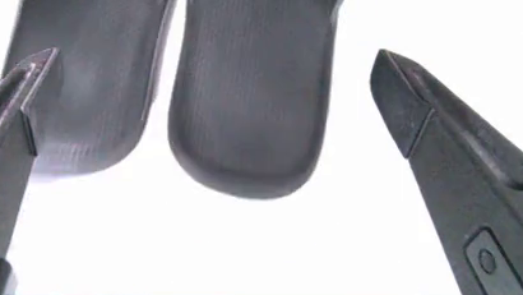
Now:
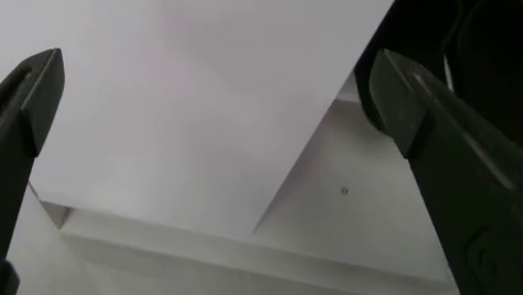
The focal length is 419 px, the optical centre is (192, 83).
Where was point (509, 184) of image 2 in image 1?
on the gripper
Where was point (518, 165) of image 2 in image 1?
on the gripper
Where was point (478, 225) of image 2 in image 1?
on the gripper
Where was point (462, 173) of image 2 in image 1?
on the gripper
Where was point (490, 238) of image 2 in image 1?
on the gripper
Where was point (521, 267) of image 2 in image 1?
on the gripper
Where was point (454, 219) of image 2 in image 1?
on the gripper
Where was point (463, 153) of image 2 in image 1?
on the gripper
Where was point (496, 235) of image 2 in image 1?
on the gripper
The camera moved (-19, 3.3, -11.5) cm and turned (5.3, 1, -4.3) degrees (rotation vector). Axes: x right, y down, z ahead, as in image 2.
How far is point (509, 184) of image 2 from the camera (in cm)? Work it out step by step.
Same point in image 1: it moves with the camera, so can't triangulate
Depth ≈ 7.5 cm
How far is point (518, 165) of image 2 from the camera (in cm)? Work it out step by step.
Same point in image 1: it moves with the camera, so can't triangulate
Depth ≈ 7.7 cm
